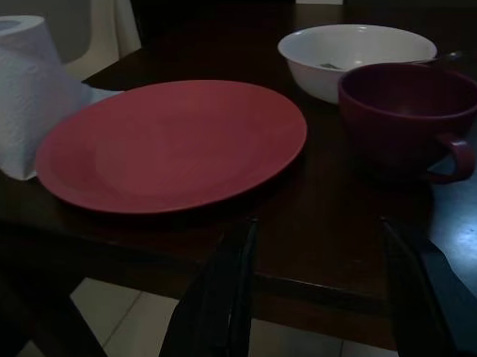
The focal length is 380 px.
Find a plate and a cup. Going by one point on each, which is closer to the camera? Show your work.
Plate: at (170, 147), depth ≈ 33.3 cm
Cup: at (413, 131), depth ≈ 23.3 cm
Comparison: 23.3 < 33.3
Answer: cup
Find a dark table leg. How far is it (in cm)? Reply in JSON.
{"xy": [41, 309], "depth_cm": 38.1}
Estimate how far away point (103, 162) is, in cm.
30.9
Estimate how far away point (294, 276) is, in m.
0.218
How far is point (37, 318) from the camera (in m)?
0.378
